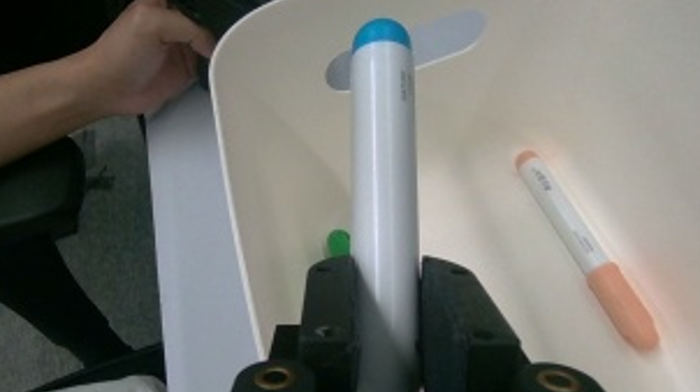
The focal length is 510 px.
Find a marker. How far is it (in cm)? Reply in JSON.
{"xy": [610, 288], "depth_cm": 25.9}
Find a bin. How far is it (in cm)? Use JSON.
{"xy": [626, 77], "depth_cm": 23.7}
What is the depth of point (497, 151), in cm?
31.4
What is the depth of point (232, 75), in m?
0.22
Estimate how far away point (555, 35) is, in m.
0.26
